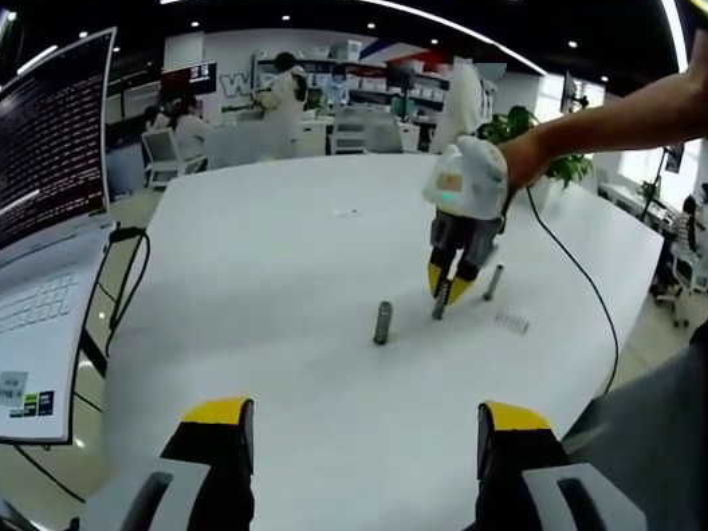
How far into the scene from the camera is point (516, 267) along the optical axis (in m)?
0.489

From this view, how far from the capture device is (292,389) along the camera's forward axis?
0.875 ft

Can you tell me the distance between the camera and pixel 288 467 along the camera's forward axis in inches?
7.71

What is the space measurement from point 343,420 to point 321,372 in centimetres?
6.2

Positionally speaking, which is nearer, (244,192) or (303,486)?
(303,486)

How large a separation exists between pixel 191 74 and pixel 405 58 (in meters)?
4.506

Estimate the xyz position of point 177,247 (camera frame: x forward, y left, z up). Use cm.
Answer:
(48.8, 35.2, 3.9)

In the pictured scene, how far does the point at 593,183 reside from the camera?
7.503 ft

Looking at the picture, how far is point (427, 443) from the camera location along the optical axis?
0.220 metres

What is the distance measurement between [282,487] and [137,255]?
51.8 cm

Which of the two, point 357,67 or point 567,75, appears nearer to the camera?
point 567,75

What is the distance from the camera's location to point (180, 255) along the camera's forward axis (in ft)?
1.523

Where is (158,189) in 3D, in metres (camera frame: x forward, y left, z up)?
(2.155, 1.849, 0.725)

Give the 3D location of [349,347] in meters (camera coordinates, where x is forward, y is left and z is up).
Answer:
(0.318, 0.006, -0.095)

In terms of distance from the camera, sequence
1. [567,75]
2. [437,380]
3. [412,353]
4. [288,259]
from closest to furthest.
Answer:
[437,380]
[412,353]
[288,259]
[567,75]

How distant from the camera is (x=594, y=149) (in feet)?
0.705

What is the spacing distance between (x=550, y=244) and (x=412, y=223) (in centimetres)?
36.8

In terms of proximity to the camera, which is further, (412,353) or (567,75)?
(567,75)

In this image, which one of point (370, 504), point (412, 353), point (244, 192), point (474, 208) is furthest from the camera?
point (244, 192)

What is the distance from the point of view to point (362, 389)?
27.2 cm

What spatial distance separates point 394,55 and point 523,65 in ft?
9.468

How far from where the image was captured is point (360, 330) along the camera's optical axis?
0.342 meters

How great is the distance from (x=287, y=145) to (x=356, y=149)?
1707mm
